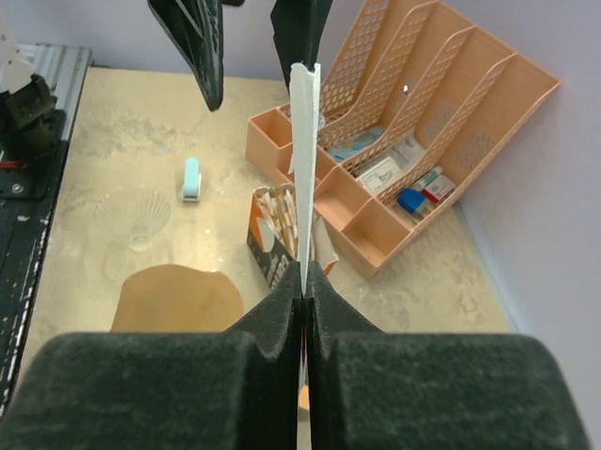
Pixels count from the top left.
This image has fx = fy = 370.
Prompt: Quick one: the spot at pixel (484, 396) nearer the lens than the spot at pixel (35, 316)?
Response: Yes.

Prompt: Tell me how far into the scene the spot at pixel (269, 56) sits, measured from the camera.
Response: Approx. 0.827 m.

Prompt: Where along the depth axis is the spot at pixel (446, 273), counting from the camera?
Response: Approx. 0.649 m.

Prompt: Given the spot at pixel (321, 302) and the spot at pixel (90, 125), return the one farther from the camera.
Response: The spot at pixel (90, 125).

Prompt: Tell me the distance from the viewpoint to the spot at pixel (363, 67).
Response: Approx. 0.766 m.

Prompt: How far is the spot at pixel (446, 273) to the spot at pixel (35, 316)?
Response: Approx. 0.625 m.

